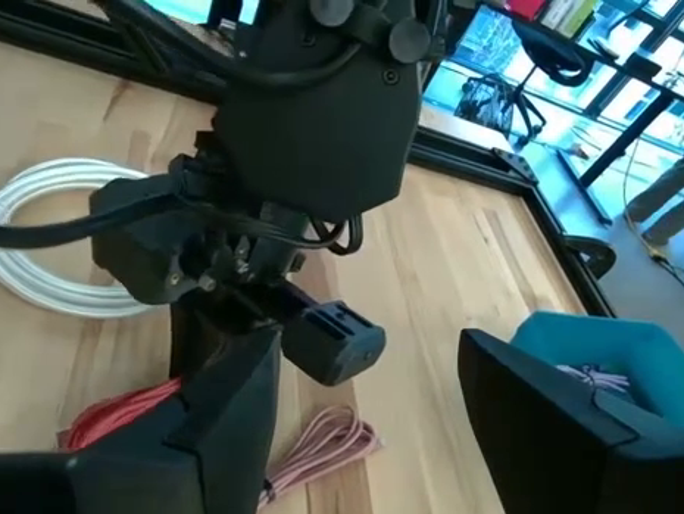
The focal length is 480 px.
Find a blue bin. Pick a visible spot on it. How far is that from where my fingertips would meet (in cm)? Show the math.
Where the fingertips would meet: pixel (377, 347), depth ≈ 10.9 cm
Blue bin: pixel (631, 346), depth ≈ 46.4 cm
Ahead = object depth − fingertip depth = 46.4 − 10.9 = 35.5 cm
Right of the fingertips ≈ 28.5 cm
Down from the fingertips ≈ 6.0 cm
Distance = √(ahead² + right² + down²) = √(35.5² + 28.5² + 6.0²) = 45.9 cm
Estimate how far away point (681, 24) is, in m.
3.81
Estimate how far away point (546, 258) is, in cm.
59.0
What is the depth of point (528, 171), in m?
0.69
